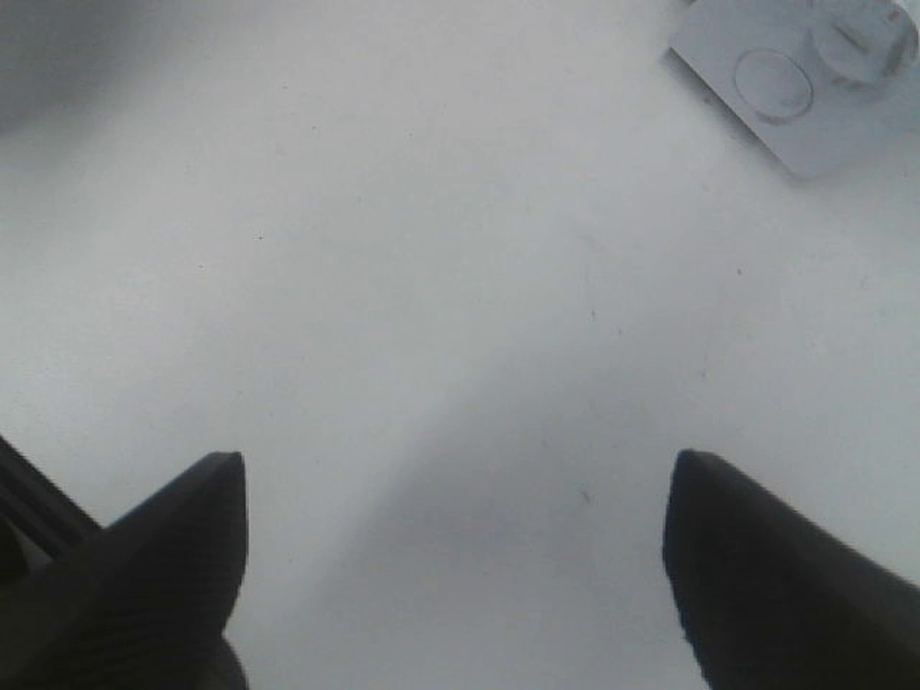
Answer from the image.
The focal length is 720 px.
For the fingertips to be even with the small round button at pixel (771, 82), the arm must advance 216 mm.
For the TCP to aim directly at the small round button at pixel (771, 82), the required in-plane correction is 135 mm right and 56 mm up.
